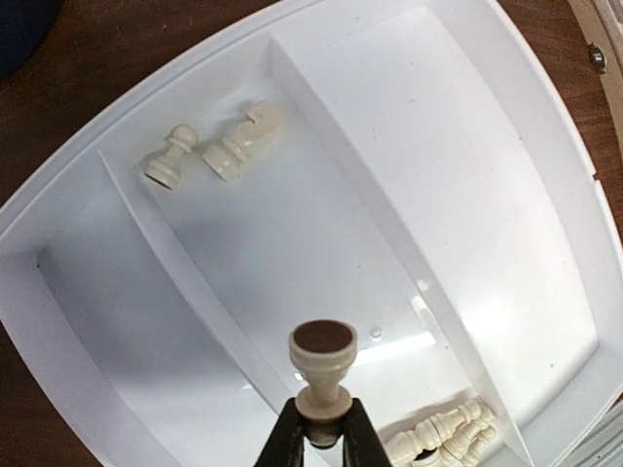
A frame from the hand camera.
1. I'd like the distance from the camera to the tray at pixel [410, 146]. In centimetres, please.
About 14.8 cm.
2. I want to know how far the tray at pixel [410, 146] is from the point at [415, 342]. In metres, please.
I'd say 0.095 m.
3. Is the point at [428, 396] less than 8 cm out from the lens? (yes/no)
no
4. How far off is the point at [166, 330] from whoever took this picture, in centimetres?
Roughly 13.7 cm.
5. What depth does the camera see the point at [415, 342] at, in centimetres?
The point at [415, 342] sits about 15.0 cm away.
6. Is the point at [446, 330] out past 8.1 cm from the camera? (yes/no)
yes
